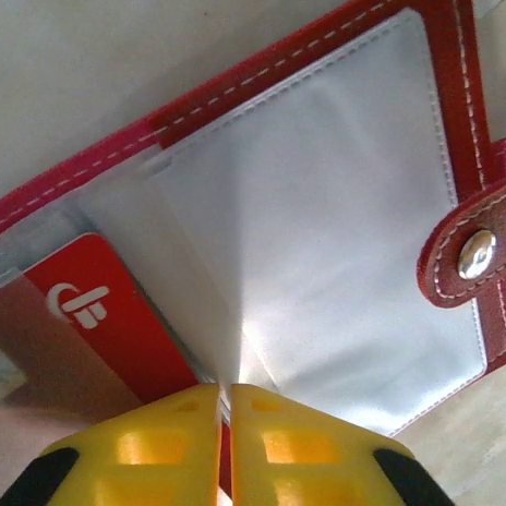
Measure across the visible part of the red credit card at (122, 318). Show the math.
Actual span ≈ 1.4 cm
Opposite edges: (88, 344), (146, 302)
Span in pixels = √((146 − 88)² + (344 − 302)²) = 72 px
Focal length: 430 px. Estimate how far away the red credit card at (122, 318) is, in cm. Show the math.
Depth = focal length × actual span / span in pixels = 430 × 1.4 / 72 = 8.4 cm
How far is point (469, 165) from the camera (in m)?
0.09
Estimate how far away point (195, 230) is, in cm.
8.1
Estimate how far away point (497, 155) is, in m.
0.09
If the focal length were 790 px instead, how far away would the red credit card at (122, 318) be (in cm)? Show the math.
Depth = focal length × actual span / span in pixels = 790 × 1.4 / 72 = 15.4 cm
